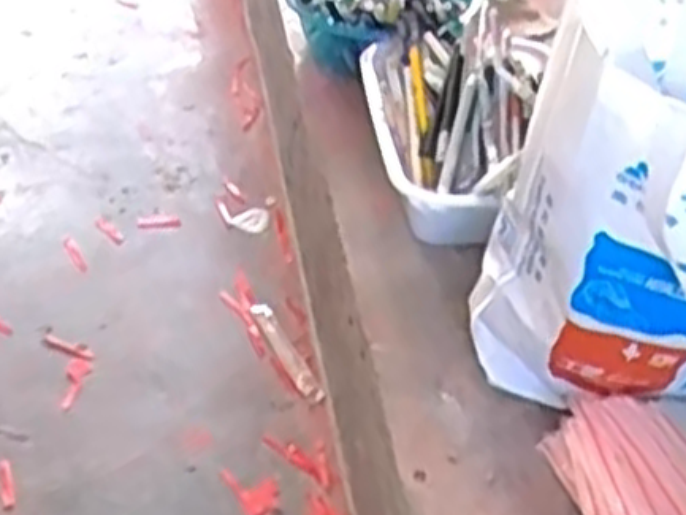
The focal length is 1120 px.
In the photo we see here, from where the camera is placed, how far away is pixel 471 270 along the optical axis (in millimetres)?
967

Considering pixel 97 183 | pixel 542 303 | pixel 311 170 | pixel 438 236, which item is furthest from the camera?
pixel 97 183

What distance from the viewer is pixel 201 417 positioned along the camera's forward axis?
1088 mm

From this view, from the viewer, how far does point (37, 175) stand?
135.2 centimetres

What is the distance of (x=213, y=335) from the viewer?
1.180 meters

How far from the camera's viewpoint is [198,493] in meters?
1.027

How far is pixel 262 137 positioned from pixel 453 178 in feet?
1.685

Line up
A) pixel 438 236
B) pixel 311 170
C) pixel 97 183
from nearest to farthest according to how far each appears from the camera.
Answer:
pixel 438 236, pixel 311 170, pixel 97 183

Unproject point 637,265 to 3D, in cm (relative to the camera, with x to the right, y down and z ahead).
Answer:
(19.1, 0.5, 73.1)

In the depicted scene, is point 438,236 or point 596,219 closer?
point 596,219

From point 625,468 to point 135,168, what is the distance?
31.65 inches

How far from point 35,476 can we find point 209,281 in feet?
1.039

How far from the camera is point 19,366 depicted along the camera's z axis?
3.660 ft

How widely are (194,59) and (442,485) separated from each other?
36.26 inches

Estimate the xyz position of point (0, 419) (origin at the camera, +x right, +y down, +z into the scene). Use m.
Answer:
(-0.327, 0.154, 1.061)

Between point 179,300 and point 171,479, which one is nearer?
point 171,479

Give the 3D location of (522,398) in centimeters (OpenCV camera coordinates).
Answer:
(13.9, 11.0, 87.7)

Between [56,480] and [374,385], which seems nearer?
[374,385]

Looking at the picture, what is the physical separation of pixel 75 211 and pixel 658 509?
2.619 feet

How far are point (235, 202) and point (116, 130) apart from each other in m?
0.215

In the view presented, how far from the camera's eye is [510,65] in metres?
1.074

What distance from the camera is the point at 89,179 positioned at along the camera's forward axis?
1.358 m

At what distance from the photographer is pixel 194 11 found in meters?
1.654
